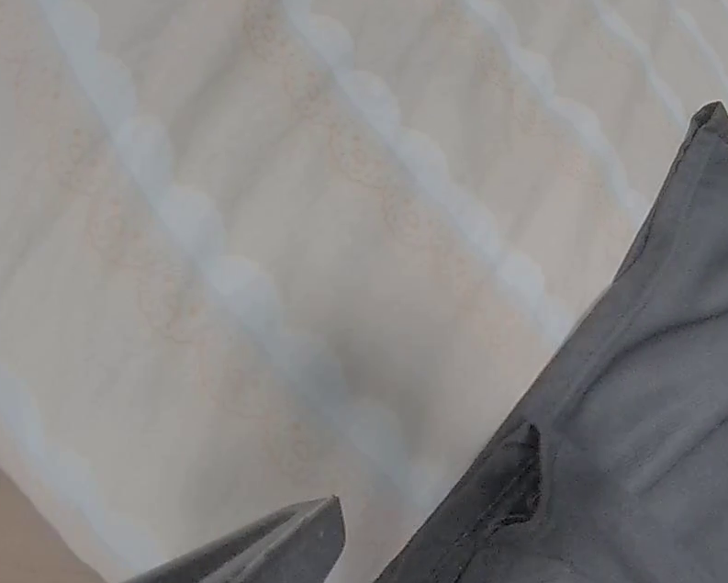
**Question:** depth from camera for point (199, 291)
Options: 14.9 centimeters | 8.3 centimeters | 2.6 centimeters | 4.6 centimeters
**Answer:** 14.9 centimeters

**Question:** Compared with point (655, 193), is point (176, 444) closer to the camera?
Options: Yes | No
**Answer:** Yes

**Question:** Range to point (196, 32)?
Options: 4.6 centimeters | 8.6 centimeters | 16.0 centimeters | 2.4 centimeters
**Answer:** 16.0 centimeters

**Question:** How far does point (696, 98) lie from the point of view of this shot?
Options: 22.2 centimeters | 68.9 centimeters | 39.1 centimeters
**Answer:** 22.2 centimeters

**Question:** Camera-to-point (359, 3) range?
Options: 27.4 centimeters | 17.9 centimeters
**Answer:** 17.9 centimeters

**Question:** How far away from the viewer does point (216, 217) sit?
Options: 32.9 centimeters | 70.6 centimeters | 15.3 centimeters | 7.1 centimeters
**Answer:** 15.3 centimeters

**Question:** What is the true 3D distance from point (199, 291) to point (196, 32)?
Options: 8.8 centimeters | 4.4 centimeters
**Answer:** 8.8 centimeters

